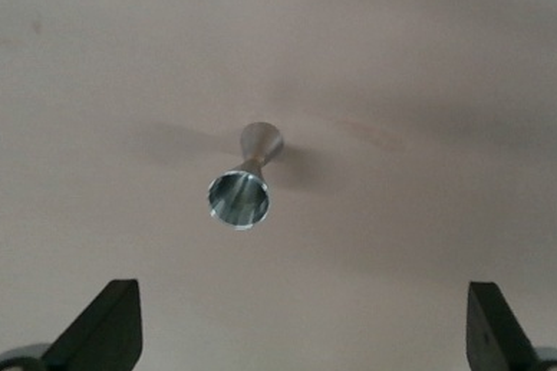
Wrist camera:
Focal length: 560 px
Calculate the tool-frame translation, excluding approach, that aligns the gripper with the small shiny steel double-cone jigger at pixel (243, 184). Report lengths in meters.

0.064 left, 0.023 down

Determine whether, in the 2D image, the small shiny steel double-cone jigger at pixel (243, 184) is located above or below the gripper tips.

above

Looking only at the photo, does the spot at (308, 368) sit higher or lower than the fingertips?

lower

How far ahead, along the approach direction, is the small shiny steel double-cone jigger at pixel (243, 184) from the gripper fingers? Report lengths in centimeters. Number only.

26.4

